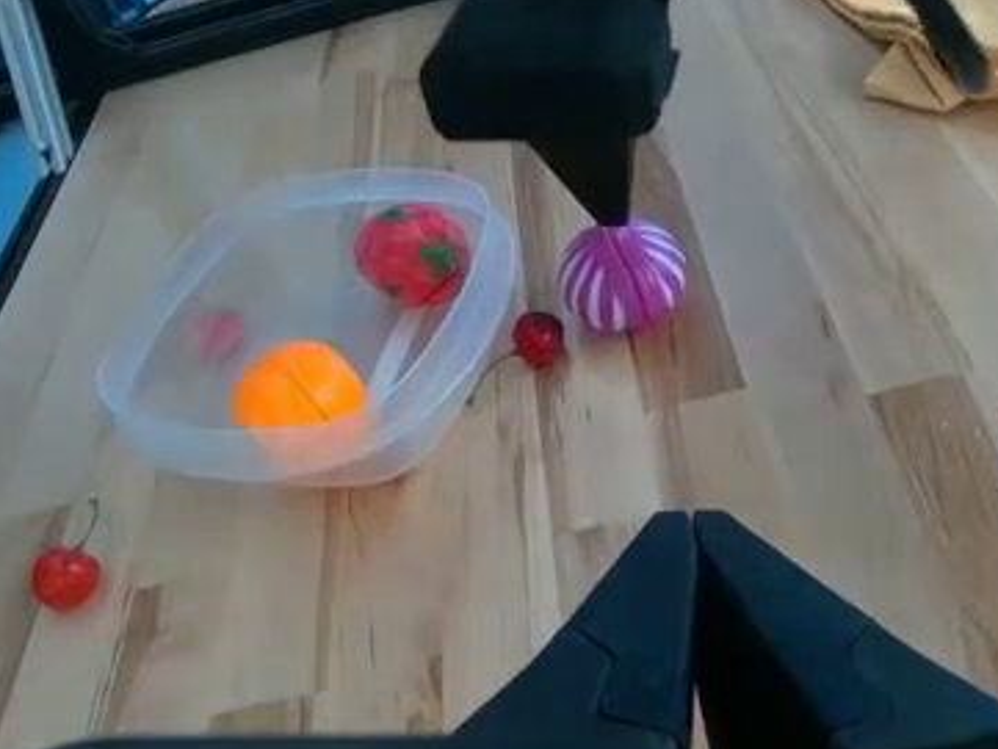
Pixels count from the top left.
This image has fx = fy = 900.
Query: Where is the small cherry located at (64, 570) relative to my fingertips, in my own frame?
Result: 233mm to the left; 138mm down; 218mm forward
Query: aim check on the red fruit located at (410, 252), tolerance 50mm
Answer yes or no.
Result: No
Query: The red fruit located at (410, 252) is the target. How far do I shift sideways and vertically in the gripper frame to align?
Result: 106mm to the left; 30mm down
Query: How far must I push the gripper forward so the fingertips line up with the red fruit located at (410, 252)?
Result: 322mm
